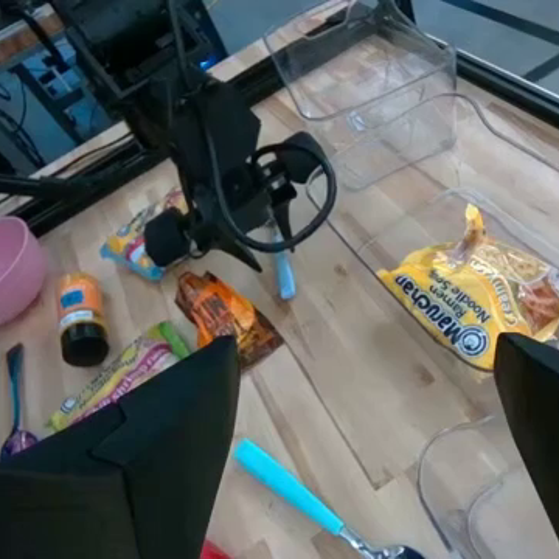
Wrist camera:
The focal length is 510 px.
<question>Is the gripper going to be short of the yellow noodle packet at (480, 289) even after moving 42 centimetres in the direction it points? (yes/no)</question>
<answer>no</answer>
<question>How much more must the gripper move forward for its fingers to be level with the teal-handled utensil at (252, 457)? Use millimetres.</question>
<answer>229 millimetres</answer>
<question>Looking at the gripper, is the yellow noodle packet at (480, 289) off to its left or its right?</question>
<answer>right</answer>
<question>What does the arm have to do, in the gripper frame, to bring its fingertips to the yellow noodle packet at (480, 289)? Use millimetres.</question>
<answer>right by 102 millimetres, down by 89 millimetres and forward by 262 millimetres</answer>
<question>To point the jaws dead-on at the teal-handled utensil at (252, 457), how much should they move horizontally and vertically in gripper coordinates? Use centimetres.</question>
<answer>left by 7.4 centimetres and down by 21.9 centimetres</answer>
